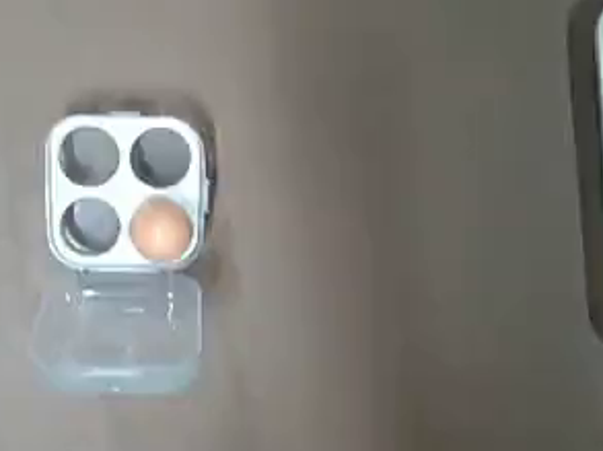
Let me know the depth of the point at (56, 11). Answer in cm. 53.0cm
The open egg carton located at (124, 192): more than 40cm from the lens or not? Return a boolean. true
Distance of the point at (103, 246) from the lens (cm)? 54.0cm
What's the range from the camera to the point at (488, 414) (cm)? 61.3cm
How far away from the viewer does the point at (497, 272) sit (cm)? 59.9cm
